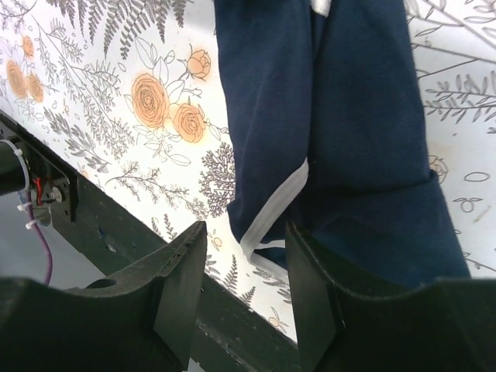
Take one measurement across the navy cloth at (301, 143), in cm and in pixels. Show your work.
True span ≈ 9.7 cm
Edge pixels: (233, 148), (425, 136)
Span in pixels = √((425 − 233)² + (148 − 136)²) = 192 px
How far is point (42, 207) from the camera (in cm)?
40.0
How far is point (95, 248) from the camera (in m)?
0.356
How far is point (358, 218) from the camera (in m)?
0.148
